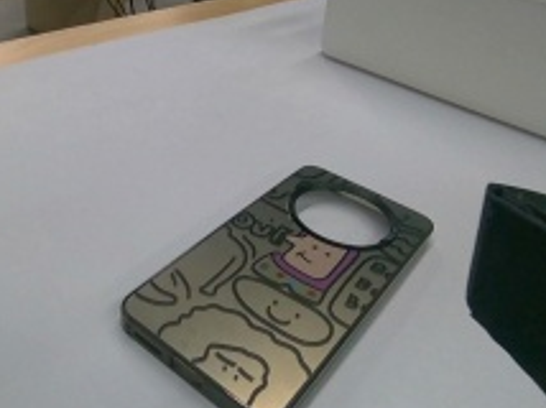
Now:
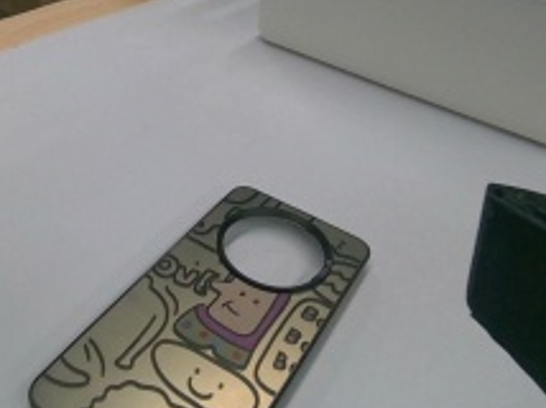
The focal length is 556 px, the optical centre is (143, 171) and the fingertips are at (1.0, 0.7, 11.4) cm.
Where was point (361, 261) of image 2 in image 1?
[425, 233]
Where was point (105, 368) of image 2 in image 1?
[191, 293]
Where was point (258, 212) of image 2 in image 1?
[327, 187]
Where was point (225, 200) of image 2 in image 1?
[295, 175]
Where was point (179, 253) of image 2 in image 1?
[255, 211]
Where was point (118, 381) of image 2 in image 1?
[203, 303]
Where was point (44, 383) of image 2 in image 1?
[135, 300]
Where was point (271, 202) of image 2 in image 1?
[339, 180]
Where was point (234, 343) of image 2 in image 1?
[309, 284]
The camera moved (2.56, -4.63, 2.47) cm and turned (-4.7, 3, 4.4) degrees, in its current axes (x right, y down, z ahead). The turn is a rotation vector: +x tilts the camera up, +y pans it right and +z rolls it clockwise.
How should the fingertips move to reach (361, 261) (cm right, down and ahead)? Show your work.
Same point in image 1: (425, 233)
Lens distortion: small
With the camera's turn undone = (425, 233) rotated by (4.7, -3, -4.4) degrees = (390, 166)
Parallax in y = 166 - 261 = -95 px
Pixels from centre = 166 - 171 = -5 px
Depth = (focal length * move down - pixels from centre * move ahead) / parallax = (556 * (-4.63) - (-5) * 2.47) / (-95) = (-2574.28 - (-12.35)) / (-95) = -2561.93 / (-95) = 27.0 cm
Right of the camera = (x - centre x) * depth / focal length = (361 - 143) * 27.0 / 556 = 10.6 cm
Down from the camera = (y - centre y) * depth / focal length = (261 - 171) * 27.0 / 556 = 4.4 cm
Offset = (right, down, depth) - fingertips = (10.6, 4.4, 27.0) - (1.0, 0.7, 11.4) = (9.6, 3.7, 15.6) cm
Is that point where the fingertips would close? no
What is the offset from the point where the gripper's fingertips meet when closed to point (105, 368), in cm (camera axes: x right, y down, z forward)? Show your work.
Same point in image 1: (191, 293)
Lens distortion: small
With the camera's turn undone = (191, 293) rotated by (4.7, -3, -4.4) degrees = (169, 243)
Parallax in y = 243 - 368 = -125 px
Pixels from centre = 243 - 171 = 72 px
Depth = (focal length * move down - pixels from centre * move ahead) / parallax = (556 * (-4.63) - 72 * 2.47) / (-125) = (-2574.28 - 177.84) / (-125) = -2752.12 / (-125) = 22.0 cm
Right of the camera = (x - centre x) * depth / focal length = (105 - 143) * 22.0 / 556 = -1.5 cm
Down from the camera = (y - centre y) * depth / focal length = (368 - 171) * 22.0 / 556 = 7.8 cm
Offset = (right, down, depth) - fingertips = (-1.5, 7.8, 22.0) - (1.0, 0.7, 11.4) = (-2.5, 7.1, 10.6) cm
Is that point where the fingertips would close? no
